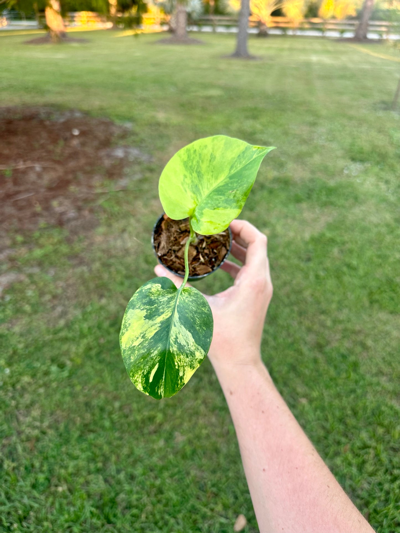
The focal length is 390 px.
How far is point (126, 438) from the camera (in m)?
0.581
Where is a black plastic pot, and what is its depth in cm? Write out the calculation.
Location: (181, 275)
Edges: (151, 242), (221, 265)
Size in the image = sqrt((221 - 151)**2 + (265 - 242)**2) = 74 px
Real size ~ 7.8 cm
Depth = focal length * real size / size in the image = 390 * 7.8 / 74 = 41.1 cm
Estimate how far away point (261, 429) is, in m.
0.389
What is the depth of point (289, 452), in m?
0.367
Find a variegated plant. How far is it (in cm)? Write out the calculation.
Location: (185, 310)
Edges: (147, 393), (224, 135)
Size in the image = sqrt((224 - 147)**2 + (393 - 135)**2) = 269 px
Real size ~ 20.3 cm
Depth = focal length * real size / size in the image = 390 * 20.3 / 269 = 29.4 cm
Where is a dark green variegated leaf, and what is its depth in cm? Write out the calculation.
Location: (164, 336)
Edges: (153, 397), (173, 283)
Size in the image = sqrt((173 - 153)**2 + (397 - 283)**2) = 116 px
Real size ~ 8.3 cm
Depth = focal length * real size / size in the image = 390 * 8.3 / 116 = 27.9 cm
